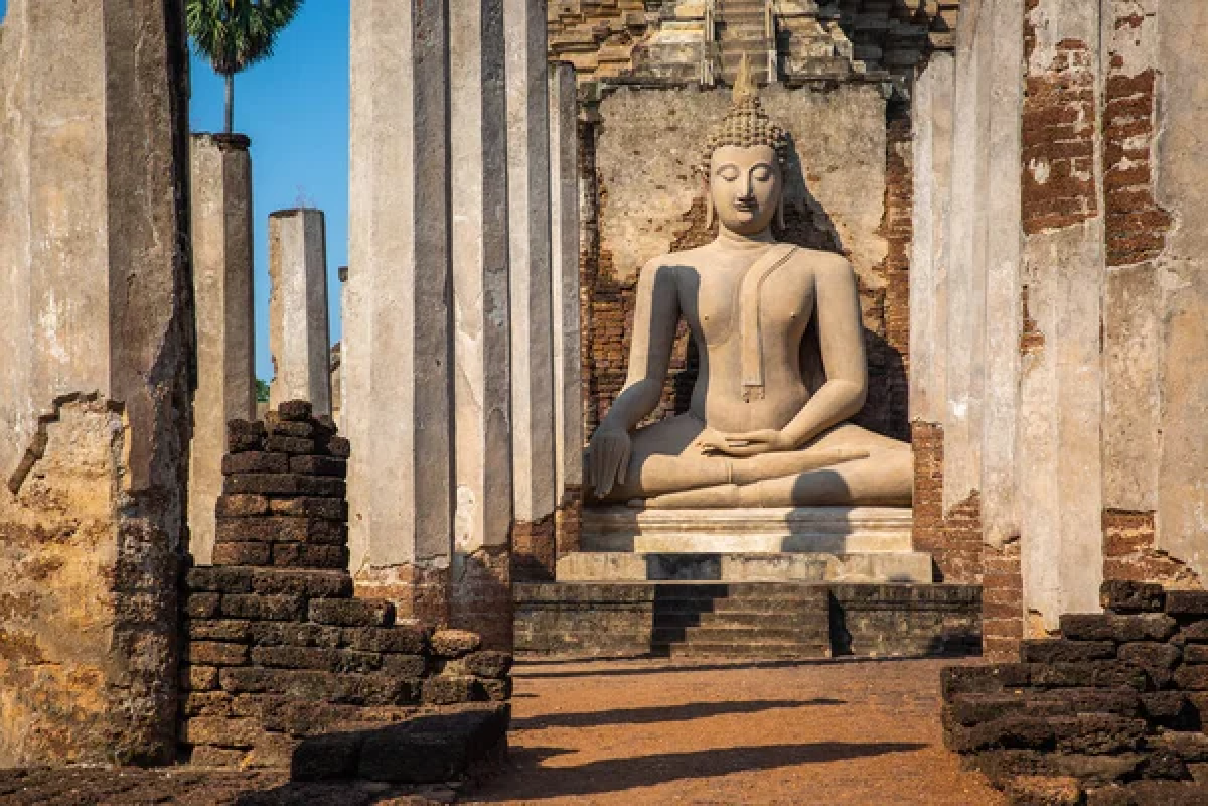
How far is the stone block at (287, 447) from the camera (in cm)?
982.8
